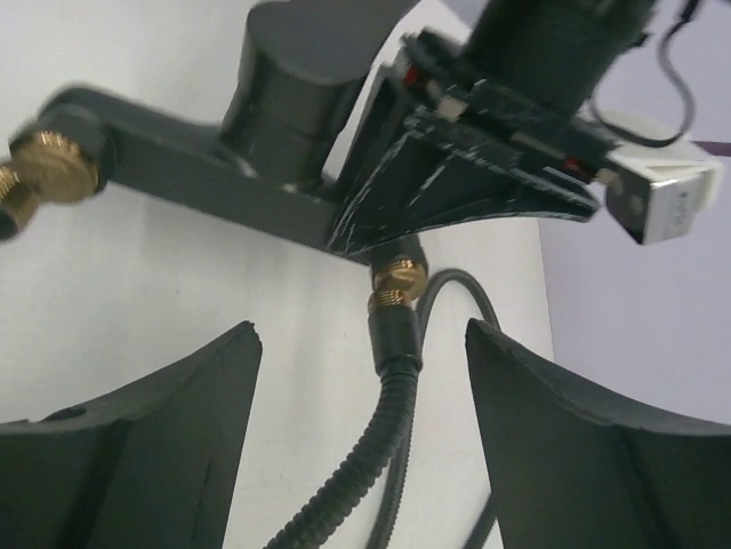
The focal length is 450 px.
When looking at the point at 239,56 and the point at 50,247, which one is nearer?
the point at 50,247

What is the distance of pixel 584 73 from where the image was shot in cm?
16.2

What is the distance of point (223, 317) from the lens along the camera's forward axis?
28.7 centimetres

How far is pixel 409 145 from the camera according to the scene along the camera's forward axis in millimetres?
173

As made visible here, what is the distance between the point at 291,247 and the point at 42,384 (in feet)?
0.58

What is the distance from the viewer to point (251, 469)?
281 millimetres

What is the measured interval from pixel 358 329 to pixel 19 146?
26.2 centimetres

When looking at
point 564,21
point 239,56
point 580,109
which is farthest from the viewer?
point 239,56

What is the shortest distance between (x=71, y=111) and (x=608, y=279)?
66.2cm

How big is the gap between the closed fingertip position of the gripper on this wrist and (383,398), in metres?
0.03

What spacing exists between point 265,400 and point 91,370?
0.352ft

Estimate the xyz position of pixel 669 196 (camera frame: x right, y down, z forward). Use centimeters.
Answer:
(13.6, -3.8, 19.8)

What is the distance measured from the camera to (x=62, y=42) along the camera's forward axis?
0.808 ft

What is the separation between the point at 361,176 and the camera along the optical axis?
0.19m

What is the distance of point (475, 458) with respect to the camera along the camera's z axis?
1.516ft

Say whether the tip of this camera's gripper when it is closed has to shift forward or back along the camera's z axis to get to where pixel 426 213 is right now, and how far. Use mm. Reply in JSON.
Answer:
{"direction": "forward", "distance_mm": 51}

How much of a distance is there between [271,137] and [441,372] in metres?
0.32

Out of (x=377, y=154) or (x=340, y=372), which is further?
(x=340, y=372)

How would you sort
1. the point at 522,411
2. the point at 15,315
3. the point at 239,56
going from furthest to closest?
the point at 239,56, the point at 15,315, the point at 522,411

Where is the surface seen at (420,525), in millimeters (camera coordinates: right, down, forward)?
(47, 212, 385)

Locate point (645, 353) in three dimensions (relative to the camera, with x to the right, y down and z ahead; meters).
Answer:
(0.369, 0.097, 0.585)

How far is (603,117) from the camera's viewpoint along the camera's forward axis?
0.20m

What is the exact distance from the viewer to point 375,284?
0.21m

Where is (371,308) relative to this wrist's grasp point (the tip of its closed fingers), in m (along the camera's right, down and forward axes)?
(0.003, -0.005, 0.048)

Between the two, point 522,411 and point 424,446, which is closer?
point 522,411

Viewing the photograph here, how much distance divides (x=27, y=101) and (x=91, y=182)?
0.383 ft

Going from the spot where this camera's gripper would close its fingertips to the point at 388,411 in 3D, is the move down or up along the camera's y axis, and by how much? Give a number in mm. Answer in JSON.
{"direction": "down", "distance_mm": 29}
